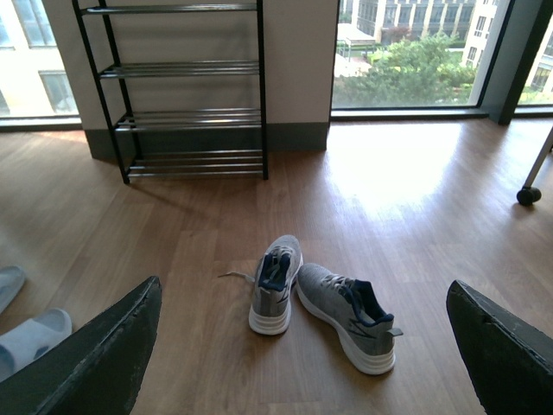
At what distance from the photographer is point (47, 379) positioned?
6.1cm

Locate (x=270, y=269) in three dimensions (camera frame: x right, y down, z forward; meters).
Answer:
(-0.012, 0.115, 0.688)

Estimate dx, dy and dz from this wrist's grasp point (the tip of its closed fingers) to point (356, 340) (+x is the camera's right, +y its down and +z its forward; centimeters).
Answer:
(13.3, 20.5, 50.6)

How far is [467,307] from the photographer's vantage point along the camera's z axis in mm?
89

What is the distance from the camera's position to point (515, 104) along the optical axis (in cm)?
160.6

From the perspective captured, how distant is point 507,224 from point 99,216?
1186 millimetres

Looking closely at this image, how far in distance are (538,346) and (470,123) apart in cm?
192.1

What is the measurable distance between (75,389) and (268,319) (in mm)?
633

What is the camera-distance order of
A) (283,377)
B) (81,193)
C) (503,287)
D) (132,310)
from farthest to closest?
(81,193) > (503,287) > (283,377) > (132,310)

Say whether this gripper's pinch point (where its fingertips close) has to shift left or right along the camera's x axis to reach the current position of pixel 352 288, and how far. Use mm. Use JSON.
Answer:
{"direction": "right", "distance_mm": 130}

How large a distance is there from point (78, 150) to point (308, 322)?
1198mm

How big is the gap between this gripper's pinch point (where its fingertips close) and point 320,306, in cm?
60.5

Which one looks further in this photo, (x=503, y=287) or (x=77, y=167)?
(x=77, y=167)

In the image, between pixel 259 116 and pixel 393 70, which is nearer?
pixel 259 116

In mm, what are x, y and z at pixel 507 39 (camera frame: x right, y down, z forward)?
(1024, -764, 1511)

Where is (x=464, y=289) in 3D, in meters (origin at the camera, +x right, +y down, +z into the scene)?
(0.051, 0.021, 0.092)

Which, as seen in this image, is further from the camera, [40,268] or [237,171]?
[237,171]

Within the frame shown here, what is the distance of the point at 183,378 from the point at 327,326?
29.0cm

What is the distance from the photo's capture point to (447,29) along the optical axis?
1567mm

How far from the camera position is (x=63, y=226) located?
0.962 metres

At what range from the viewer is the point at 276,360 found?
0.633 meters

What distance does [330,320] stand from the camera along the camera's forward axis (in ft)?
2.157

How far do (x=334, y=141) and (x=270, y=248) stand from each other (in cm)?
86.9

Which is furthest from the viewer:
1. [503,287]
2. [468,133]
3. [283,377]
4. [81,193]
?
[468,133]

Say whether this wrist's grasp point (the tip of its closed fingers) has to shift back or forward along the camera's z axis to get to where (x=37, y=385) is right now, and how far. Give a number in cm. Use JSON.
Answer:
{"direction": "back", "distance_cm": 4.1}

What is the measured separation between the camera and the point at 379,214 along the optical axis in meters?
1.019

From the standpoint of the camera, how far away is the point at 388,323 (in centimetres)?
57.1
